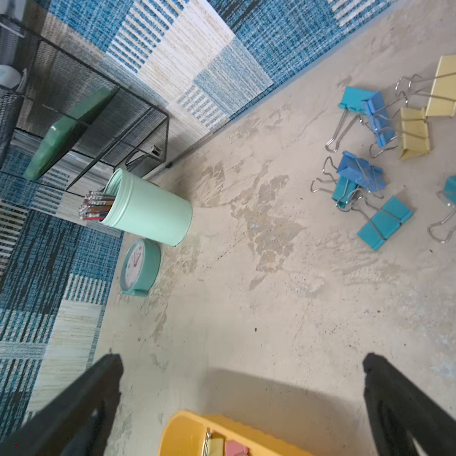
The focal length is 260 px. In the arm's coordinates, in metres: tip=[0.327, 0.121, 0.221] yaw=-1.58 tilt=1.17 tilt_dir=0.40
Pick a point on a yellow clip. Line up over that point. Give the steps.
Yellow clip: at (455, 65)
Spot straight below the gripper: (405, 384)
Gap right in the image ≈ 0.127 m
Gap up in the image ≈ 0.242 m
Image right, in the arm's axes = (cos(yaw), sin(yaw)) = (cos(-1.58), sin(-1.58)) = (-0.009, -1.000)
Image up, in the arm's axes = (-sin(yaw), cos(yaw)) = (1.000, -0.009)
Move = gap right * image right + gap up * image up = 0.127 * (-0.009, -1.000) + 0.242 * (1.000, -0.009) = (0.241, -0.129) m
Target = tip + move = (0.327, 0.121) + (0.241, -0.129) = (0.568, -0.008) m
Distance to move = sqrt(0.241^2 + (-0.129)^2) = 0.273 m
Lined up already (within 0.02 m)? 0.273 >= 0.02, so no
